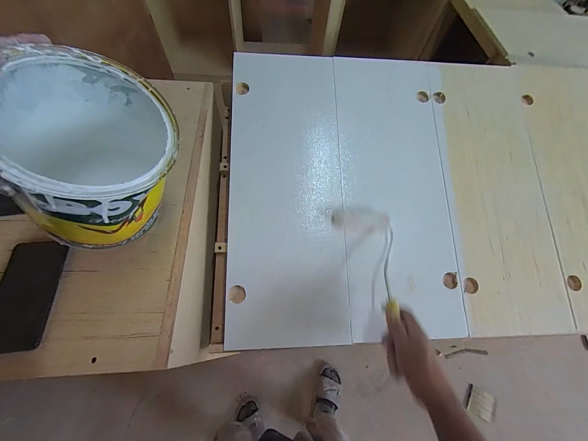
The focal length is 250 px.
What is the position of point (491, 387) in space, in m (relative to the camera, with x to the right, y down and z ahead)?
(1.001, 0.845, 1.252)

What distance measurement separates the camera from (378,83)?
617 millimetres

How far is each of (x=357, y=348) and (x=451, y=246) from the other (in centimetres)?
91.4

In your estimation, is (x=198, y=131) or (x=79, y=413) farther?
(x=79, y=413)

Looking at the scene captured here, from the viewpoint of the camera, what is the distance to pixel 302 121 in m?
0.583

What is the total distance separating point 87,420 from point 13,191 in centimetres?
127.5

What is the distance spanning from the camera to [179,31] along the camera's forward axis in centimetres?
190.6

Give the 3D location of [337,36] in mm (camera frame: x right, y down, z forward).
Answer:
(288, -1223, 1642)

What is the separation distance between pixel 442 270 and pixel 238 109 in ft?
1.917

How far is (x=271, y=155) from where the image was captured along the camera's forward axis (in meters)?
0.549

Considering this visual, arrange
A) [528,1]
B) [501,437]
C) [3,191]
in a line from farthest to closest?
[528,1] > [501,437] > [3,191]

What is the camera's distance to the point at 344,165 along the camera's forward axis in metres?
0.562

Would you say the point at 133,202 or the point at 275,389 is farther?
the point at 275,389

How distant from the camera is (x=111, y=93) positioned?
0.992 feet

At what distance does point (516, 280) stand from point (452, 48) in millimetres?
1756

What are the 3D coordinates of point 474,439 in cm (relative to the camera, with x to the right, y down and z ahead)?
(21.8, 26.4, 29.7)

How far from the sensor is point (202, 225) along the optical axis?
50.2cm

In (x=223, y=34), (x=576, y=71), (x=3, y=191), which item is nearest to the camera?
(x=3, y=191)

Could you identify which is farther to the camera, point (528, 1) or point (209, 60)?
point (209, 60)

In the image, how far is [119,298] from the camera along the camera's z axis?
0.361 m

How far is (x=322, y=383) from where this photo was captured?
1144mm

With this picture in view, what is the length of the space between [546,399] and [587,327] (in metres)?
1.160

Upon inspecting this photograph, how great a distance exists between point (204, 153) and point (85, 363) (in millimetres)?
390
